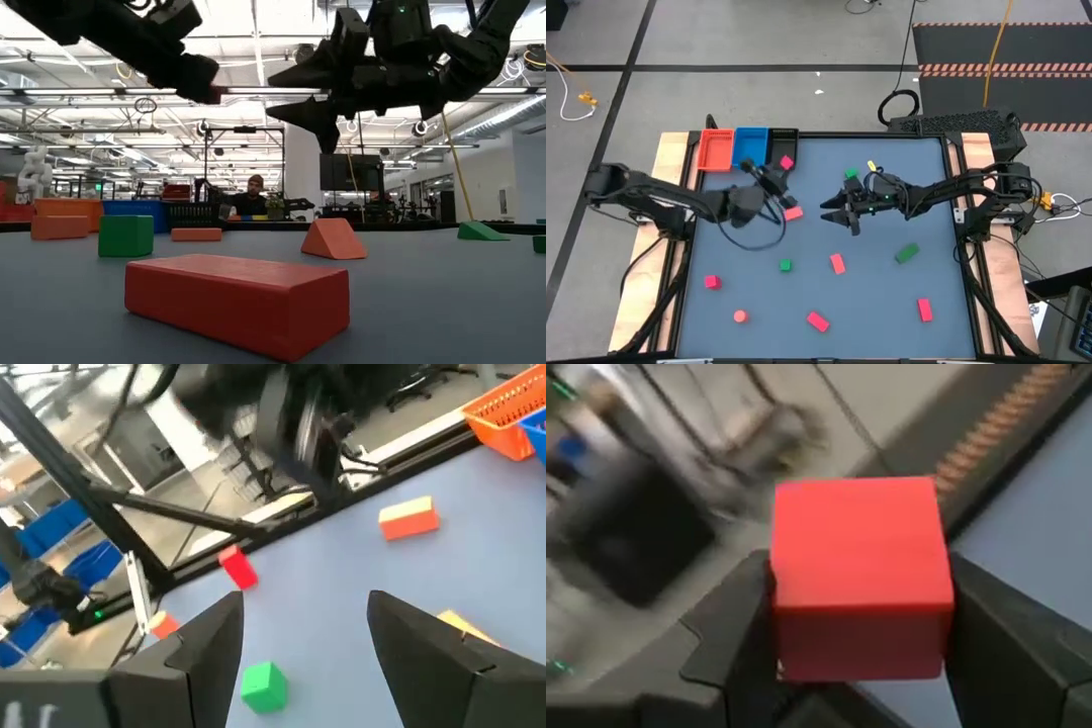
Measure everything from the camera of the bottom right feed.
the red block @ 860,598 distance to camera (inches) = 3.5
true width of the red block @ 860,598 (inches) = 1.2
